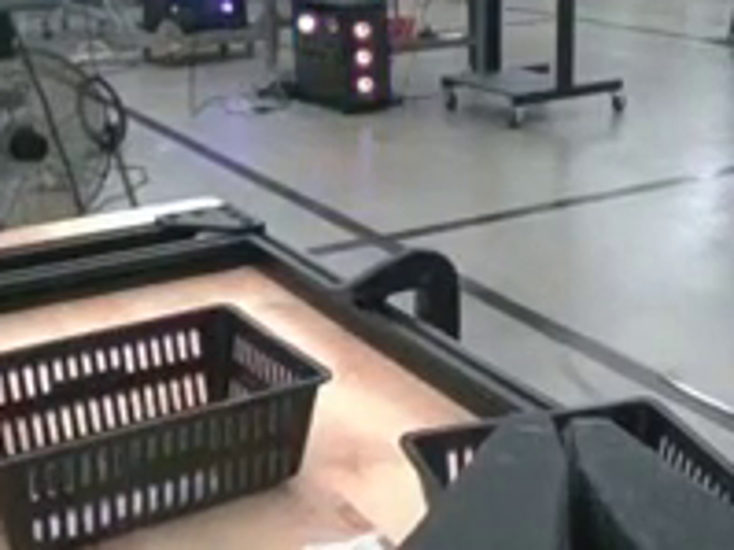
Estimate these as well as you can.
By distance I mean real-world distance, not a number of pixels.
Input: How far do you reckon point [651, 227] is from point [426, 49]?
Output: Approx. 222.7 centimetres
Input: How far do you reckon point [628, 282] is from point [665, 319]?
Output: Approx. 22.7 centimetres
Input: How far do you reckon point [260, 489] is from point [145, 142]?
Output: Approx. 389.4 centimetres
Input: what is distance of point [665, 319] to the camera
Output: Approx. 263.5 centimetres
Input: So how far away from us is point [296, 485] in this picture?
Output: Approx. 54.9 centimetres
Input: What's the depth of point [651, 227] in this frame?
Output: Approx. 323.4 centimetres
